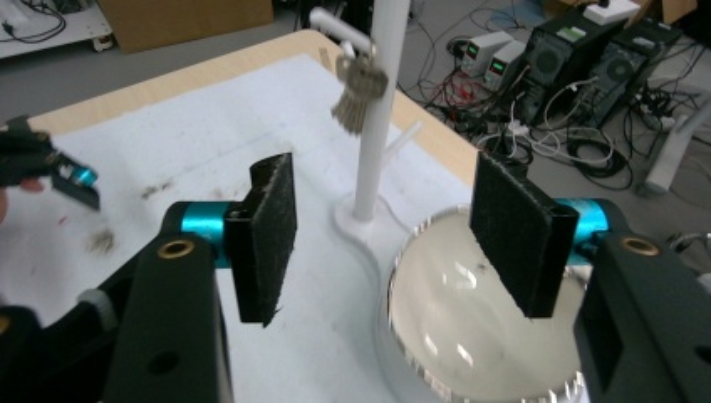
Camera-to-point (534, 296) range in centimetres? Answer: About 8.0 cm.
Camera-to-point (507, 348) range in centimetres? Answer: About 25.0 cm.
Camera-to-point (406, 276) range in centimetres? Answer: About 25.4 cm.
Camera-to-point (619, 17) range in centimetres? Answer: About 132.1 cm.
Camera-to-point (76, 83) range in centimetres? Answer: About 149.6 cm.
